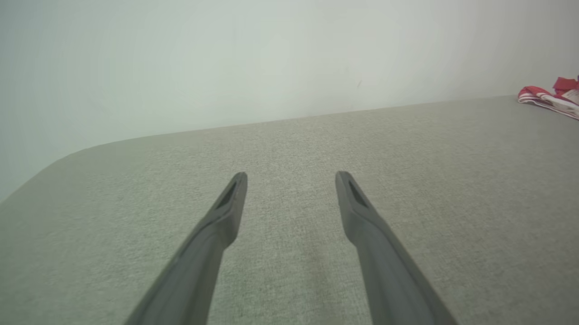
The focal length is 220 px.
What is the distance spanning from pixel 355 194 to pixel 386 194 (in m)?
0.126

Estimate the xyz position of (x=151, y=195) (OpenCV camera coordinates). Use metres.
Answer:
(-0.145, 0.024, 0.229)

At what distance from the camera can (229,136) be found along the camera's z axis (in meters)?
0.329

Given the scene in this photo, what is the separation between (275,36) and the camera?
0.446 meters

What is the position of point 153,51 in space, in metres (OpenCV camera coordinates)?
(-0.272, -0.241, 0.426)

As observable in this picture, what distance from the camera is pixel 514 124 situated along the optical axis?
306mm

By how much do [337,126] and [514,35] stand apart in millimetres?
599

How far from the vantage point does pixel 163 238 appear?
0.606ft

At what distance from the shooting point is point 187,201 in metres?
0.216

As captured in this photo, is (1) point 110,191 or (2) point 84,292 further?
(1) point 110,191

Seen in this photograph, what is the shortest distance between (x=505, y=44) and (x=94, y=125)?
40.28 inches

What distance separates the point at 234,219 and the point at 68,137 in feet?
2.120

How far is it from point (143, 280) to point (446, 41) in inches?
27.84

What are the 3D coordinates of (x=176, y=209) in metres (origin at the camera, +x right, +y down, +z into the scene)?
(-0.108, 0.036, 0.209)

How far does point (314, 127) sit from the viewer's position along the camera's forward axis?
0.334 metres

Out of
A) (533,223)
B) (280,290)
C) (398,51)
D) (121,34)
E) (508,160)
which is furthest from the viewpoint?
(398,51)

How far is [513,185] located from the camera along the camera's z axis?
206 mm

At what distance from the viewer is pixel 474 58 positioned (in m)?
0.536

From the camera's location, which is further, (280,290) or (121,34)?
(121,34)

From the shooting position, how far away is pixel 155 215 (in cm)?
20.5

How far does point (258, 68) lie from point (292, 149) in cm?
28.8

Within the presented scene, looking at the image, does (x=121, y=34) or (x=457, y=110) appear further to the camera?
(x=121, y=34)

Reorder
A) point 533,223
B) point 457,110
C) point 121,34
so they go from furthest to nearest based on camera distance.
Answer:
point 121,34
point 457,110
point 533,223
